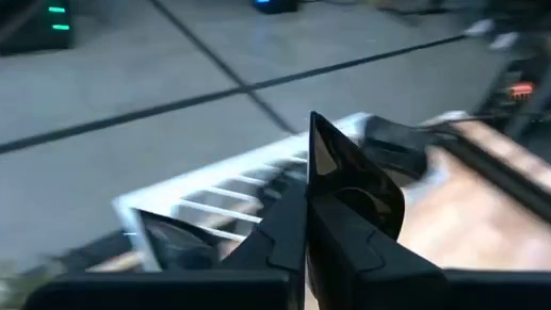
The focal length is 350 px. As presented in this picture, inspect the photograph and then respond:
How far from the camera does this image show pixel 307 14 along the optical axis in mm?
3740

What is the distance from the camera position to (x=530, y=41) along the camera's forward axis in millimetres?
3672

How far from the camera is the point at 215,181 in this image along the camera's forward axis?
1.228 feet

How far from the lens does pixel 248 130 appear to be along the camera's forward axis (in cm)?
207.1

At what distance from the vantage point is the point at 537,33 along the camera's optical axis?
3596 millimetres

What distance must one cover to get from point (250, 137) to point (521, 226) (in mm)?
1544

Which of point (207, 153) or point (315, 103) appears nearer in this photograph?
point (207, 153)

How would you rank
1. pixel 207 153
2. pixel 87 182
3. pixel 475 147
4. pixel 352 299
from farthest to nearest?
pixel 207 153 > pixel 87 182 > pixel 475 147 > pixel 352 299

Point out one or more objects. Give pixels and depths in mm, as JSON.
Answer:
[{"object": "plate", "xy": [352, 175], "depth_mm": 115}]

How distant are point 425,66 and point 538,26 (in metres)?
1.492

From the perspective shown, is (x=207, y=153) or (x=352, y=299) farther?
(x=207, y=153)

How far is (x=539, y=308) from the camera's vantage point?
0.036 m

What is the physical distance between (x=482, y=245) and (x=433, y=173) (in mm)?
238

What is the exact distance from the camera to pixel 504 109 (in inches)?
92.38

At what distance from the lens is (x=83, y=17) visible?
109.01 inches

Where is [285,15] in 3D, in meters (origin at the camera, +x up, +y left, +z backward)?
(1.477, -0.101, -3.601)

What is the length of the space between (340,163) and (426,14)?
16.708 feet

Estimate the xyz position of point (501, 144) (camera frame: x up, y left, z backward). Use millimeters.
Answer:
(25, -519, -787)
